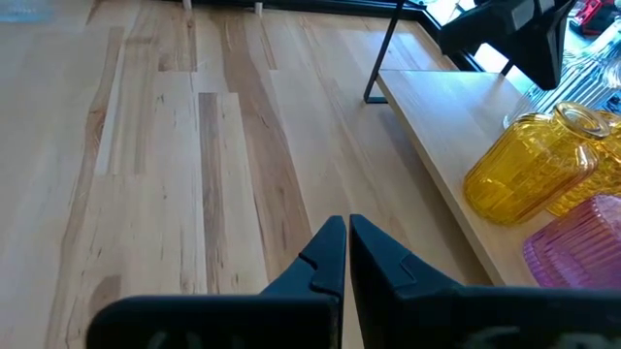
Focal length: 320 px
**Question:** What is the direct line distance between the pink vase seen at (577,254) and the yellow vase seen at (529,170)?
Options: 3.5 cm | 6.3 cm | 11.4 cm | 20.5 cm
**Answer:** 6.3 cm

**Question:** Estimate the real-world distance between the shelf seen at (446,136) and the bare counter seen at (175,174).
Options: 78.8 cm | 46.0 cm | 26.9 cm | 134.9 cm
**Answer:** 26.9 cm

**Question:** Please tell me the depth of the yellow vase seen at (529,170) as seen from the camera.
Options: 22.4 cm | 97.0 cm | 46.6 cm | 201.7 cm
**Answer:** 22.4 cm

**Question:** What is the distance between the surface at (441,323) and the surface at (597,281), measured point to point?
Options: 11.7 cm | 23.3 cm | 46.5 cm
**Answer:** 23.3 cm

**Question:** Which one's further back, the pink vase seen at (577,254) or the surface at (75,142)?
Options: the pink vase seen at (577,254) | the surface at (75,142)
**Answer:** the surface at (75,142)

